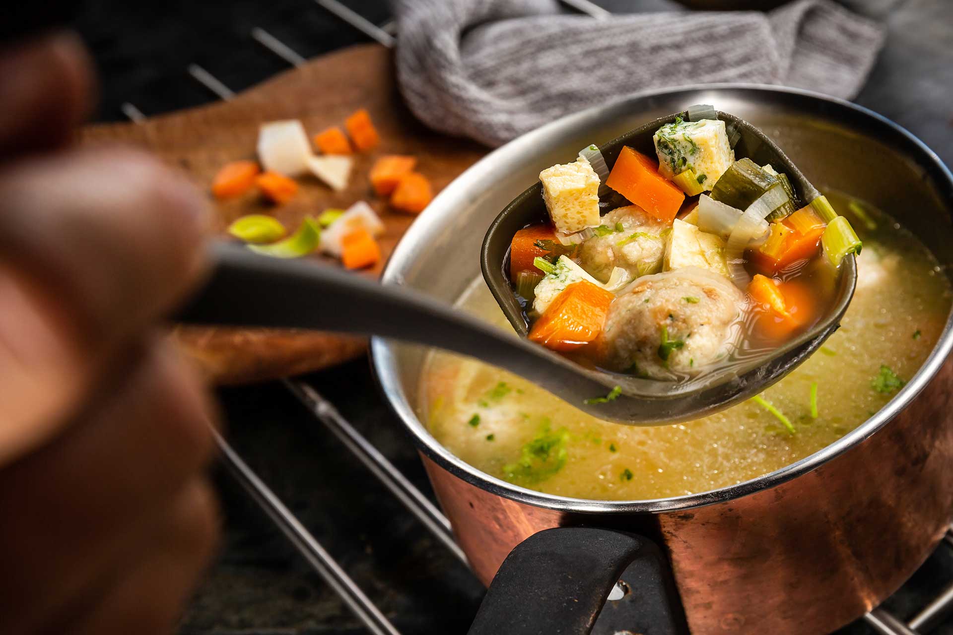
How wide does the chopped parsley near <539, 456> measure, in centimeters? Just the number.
1.1
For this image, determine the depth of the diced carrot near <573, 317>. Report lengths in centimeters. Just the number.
34.0
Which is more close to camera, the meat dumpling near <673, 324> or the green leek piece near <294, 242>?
meat dumpling
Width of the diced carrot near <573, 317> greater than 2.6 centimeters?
no
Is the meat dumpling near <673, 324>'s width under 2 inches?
yes
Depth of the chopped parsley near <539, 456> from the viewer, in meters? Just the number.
0.380
